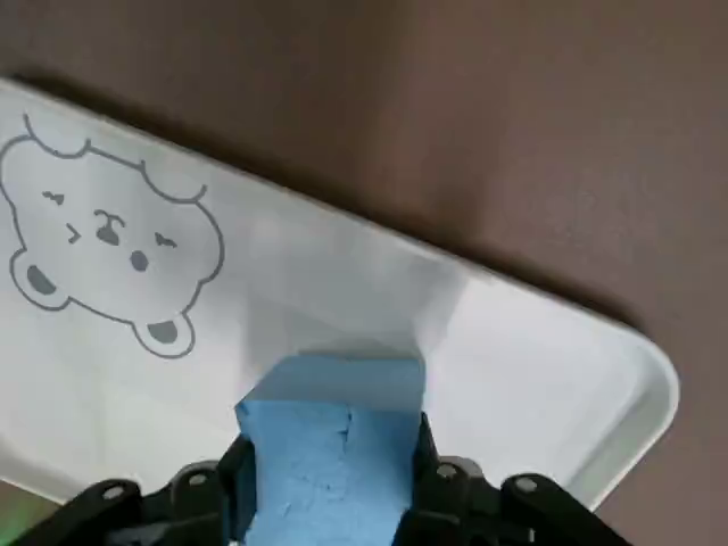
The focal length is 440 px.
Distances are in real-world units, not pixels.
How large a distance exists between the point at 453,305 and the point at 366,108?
8.0 cm

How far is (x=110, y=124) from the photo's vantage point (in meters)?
0.164

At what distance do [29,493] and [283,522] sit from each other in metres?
0.240

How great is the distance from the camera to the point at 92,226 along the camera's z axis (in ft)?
0.613

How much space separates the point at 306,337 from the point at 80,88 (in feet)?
0.431

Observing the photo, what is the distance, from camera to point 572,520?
88 mm

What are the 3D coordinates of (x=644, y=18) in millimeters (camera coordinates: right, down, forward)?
(82, -76, 129)

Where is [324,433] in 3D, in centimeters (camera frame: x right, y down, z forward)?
(-1.2, 4.7, 13.0)

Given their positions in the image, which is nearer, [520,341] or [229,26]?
[229,26]

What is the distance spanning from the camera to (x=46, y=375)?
0.745 feet

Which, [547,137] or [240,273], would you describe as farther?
[240,273]

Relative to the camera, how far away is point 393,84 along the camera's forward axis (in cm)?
14.8

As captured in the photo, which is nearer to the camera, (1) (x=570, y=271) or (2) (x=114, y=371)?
(1) (x=570, y=271)

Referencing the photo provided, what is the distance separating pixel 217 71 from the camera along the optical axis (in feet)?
0.512

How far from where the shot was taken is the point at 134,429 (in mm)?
231

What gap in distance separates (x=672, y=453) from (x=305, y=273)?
0.171m

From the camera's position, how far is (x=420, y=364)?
18.0 centimetres

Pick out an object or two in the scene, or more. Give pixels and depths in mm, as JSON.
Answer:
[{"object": "bear-printed white tray", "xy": [138, 342], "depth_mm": 208}, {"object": "blue foam block", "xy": [331, 456], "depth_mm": 130}]
